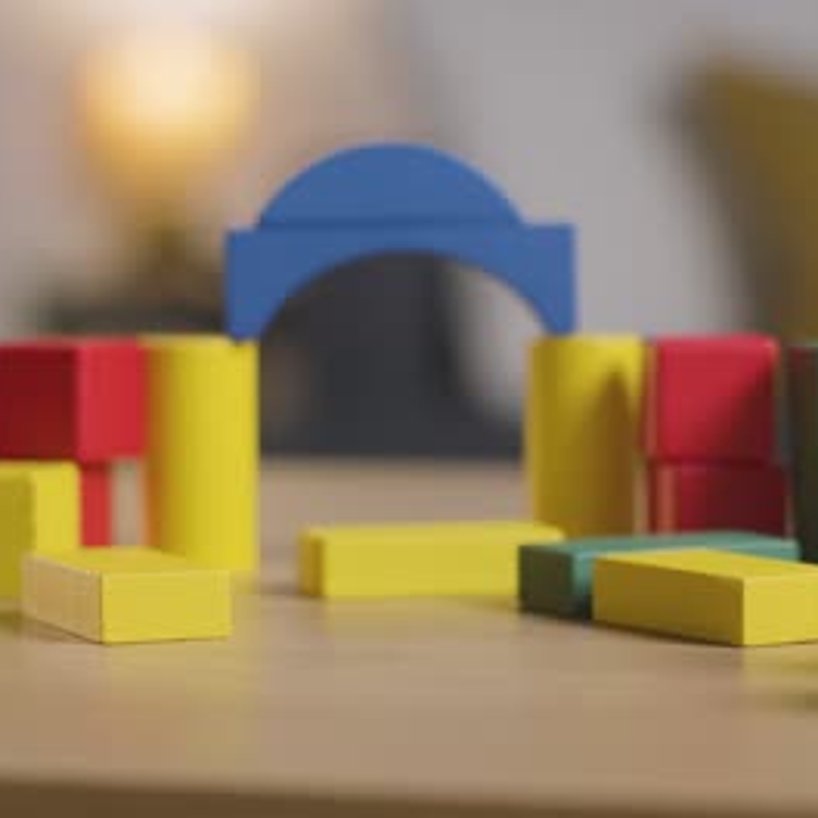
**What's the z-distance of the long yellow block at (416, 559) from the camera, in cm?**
81.4

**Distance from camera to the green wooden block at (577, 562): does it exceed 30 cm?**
yes

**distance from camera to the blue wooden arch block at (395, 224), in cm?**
85.3

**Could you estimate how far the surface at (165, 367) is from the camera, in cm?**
84.6

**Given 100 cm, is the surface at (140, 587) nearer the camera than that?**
yes

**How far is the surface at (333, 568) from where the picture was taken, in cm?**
81.1

